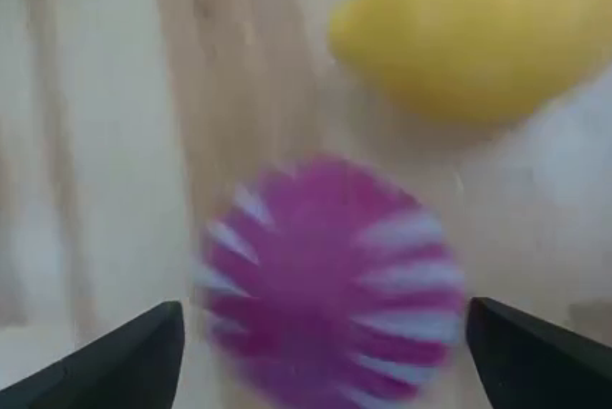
Moving sideways at a steady speed, the yellow lemon would exit the picture slowest by heading which way, left or right? Answer: Left.
To push the yellow lemon out of the shot without it ever being centred, should the camera turn left or right? Answer: Left.
